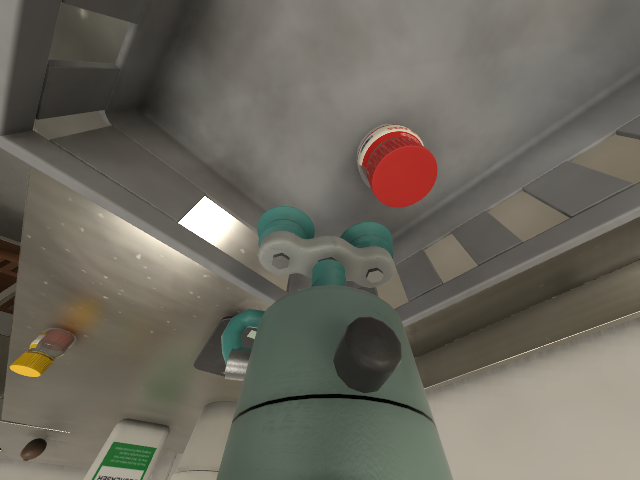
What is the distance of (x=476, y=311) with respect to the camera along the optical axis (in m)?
0.389

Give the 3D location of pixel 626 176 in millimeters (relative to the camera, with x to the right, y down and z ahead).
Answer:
(338, -70, 249)

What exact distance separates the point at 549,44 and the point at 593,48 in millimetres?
37

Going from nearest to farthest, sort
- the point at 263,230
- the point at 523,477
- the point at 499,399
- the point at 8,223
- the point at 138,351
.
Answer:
the point at 263,230 < the point at 523,477 < the point at 499,399 < the point at 138,351 < the point at 8,223

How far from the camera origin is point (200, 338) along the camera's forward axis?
1.483ft

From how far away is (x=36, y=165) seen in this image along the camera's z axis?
13.0 centimetres

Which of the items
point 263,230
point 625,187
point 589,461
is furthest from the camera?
point 589,461

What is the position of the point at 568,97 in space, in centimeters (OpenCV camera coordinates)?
(22.4, -12.8, 20.3)

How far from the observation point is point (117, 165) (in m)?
0.162

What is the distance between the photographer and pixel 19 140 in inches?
4.99

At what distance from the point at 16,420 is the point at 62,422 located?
0.150 metres

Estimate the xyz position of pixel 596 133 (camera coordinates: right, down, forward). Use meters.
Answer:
(0.228, -0.088, 0.187)

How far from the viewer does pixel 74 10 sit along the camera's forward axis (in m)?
0.179

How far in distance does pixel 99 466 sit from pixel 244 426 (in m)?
1.021

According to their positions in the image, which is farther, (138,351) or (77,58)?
(138,351)

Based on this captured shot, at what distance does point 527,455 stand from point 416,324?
0.679ft

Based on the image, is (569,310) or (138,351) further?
(138,351)

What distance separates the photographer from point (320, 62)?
19.2 cm

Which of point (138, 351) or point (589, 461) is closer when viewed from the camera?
point (589, 461)

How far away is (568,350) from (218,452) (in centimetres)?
73.6

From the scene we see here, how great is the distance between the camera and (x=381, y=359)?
41 mm

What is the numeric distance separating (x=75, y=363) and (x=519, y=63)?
91.2 cm

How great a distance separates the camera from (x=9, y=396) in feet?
2.106
